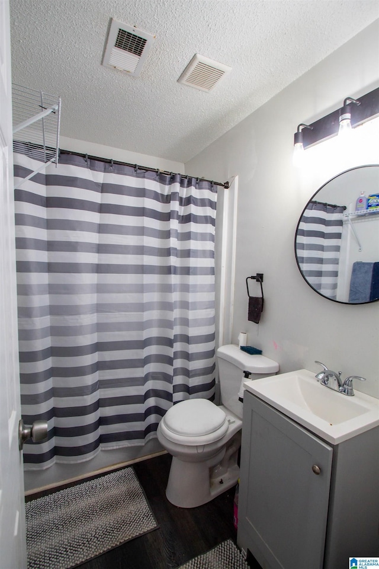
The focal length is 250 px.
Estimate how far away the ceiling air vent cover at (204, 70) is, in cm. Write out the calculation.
Edges: (177, 81), (230, 67)
Physical span ≈ 29.7 cm
Apparent span = √((230 - 177)² + (81 - 67)²) = 55 px
Depth = focal length · physical span / apparent span = 250 · 29.7 / 55 = 135.0 cm
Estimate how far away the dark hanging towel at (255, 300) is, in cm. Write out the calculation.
Edges: (256, 273), (257, 324)
Physical span ≈ 33.5 cm
Apparent span = √((257 - 256)² + (324 - 273)²) = 51 px
Depth = focal length · physical span / apparent span = 250 · 33.5 / 51 = 164.2 cm
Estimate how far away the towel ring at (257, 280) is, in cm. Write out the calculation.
Edges: (257, 273), (257, 296)
Physical span ≈ 15.8 cm
Apparent span = 296 - 273 = 23 px
Depth = focal length · physical span / apparent span = 250 · 15.8 / 23 = 171.7 cm
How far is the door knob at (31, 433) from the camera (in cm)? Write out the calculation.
Edges: (21, 419), (21, 450)
Physical span ≈ 8.6 cm
Apparent span = 450 - 419 = 31 px
Depth = focal length · physical span / apparent span = 250 · 8.6 / 31 = 69.4 cm
